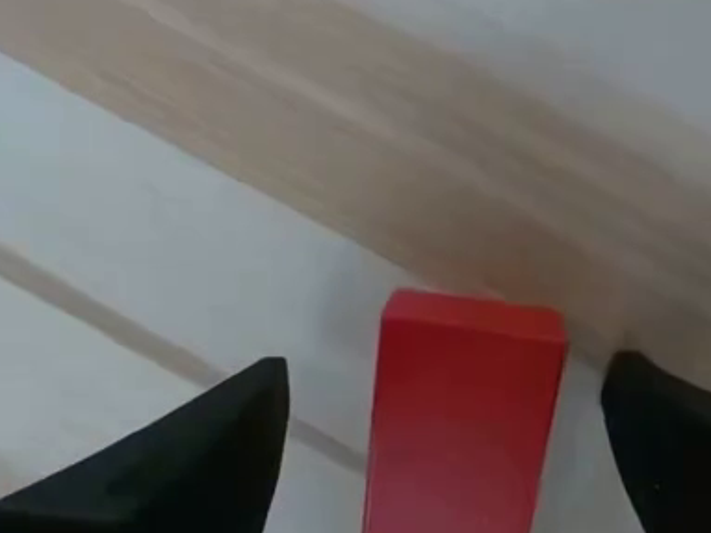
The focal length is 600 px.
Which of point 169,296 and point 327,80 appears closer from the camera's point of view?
point 327,80

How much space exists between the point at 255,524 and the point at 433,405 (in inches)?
1.20

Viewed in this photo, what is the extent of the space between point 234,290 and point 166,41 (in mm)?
45

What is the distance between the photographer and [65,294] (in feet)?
0.426

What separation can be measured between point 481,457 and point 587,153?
47 mm

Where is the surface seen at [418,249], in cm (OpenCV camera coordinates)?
(1.1, -0.3, 10.0)

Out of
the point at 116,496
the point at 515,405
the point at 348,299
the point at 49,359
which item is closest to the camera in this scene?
the point at 116,496

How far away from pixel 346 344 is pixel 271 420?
2.3 cm

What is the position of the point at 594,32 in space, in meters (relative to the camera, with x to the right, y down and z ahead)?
(0.034, -0.033, 0.083)

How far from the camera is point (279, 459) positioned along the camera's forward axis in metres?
0.095

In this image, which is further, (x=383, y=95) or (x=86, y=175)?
(x=86, y=175)

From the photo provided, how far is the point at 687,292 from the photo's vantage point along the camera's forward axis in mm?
87

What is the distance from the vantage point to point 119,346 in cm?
12.8

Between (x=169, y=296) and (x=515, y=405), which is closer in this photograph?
(x=515, y=405)

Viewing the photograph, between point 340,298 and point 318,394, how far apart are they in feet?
0.067

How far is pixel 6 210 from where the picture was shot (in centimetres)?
12.9

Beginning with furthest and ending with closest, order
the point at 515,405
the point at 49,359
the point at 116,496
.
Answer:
the point at 49,359, the point at 515,405, the point at 116,496

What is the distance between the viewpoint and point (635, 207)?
8.6 centimetres

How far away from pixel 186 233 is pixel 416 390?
0.056 meters

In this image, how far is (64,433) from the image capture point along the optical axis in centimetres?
14.1

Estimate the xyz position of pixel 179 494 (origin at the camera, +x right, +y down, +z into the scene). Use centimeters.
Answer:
(-1.8, 2.4, 6.2)

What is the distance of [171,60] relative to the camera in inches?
4.22

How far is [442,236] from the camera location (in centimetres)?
9.8
